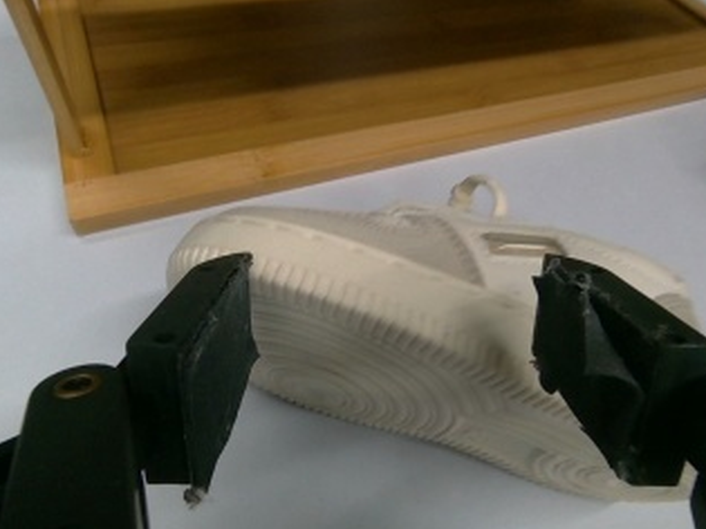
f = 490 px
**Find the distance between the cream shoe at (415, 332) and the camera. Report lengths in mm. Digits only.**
128

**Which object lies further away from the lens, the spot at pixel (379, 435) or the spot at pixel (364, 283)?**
spot at pixel (379, 435)

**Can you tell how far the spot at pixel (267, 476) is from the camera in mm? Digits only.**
153

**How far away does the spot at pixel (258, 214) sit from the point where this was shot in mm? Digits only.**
125

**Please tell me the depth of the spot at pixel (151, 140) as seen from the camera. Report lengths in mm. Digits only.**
225

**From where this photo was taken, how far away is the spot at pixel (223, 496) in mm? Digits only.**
148

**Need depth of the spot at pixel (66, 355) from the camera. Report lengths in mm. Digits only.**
166

